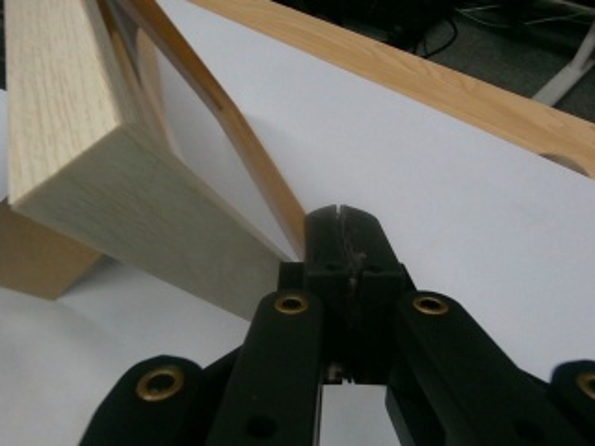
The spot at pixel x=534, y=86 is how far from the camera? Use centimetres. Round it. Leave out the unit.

144

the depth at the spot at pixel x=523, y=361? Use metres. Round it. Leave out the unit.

0.22

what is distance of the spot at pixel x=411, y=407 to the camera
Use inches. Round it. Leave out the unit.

3

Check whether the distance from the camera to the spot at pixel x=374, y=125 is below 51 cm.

yep

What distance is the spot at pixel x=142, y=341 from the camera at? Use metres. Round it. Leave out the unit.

0.23

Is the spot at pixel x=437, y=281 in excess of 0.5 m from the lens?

nope

